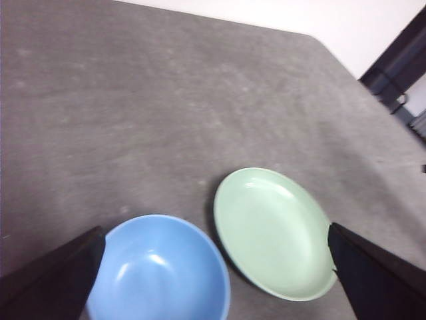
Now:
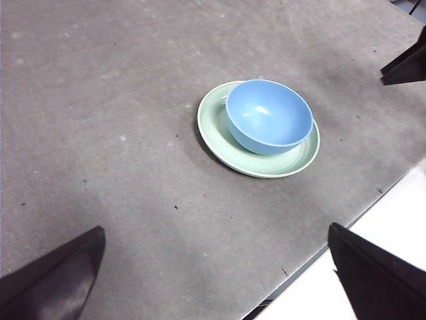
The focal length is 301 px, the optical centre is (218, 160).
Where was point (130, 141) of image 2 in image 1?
[131, 215]
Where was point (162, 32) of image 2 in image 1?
[185, 91]
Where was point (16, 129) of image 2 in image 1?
out of view
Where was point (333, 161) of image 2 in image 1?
hidden
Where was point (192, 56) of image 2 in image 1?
[212, 125]
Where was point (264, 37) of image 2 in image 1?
[282, 121]
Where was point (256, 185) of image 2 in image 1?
[267, 302]
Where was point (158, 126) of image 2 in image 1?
[166, 202]
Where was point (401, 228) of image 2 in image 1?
out of view
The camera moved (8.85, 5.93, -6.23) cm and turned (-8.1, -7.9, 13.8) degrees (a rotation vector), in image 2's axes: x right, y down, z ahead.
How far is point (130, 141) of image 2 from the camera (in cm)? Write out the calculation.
Same point in image 1: (131, 215)
Lens distortion: small
Corrected for the turn = (131, 215) rotated by (8.1, 7.9, -13.8) degrees = (185, 185)
Disparity in x = 185 - 130 = 55 px
Pixels from centre = 185 - 218 = -33 px
Depth = (focal length * move right - pixels from centre * move ahead) / disparity = (301 * 8.85 - (-33) * (-6.23)) / 55 = (2663.85 - 205.59) / 55 = 2458.26 / 55 = 44.7 cm
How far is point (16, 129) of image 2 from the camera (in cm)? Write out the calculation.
Same point in image 1: out of view, so can't triangulate
Depth: about 42.3 cm
